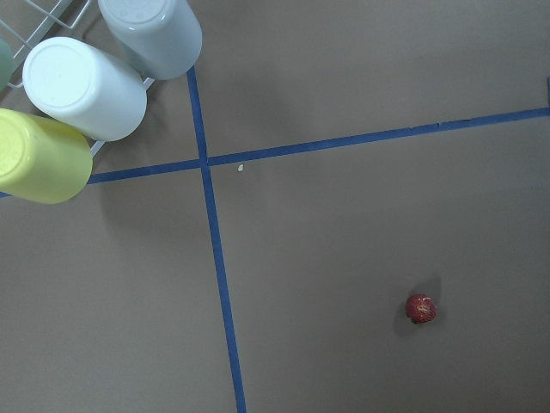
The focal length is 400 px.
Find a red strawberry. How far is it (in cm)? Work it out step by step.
Location: (421, 307)
Edge pixels: (421, 294), (421, 323)
Size in the image = 323 - 294 = 29 px
Actual size ~ 2.9 cm
Depth = focal length * actual size / size in the image = 400 * 2.9 / 29 = 40.0 cm
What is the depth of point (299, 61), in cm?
44.4
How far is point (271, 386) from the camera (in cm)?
43.6
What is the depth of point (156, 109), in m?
0.439
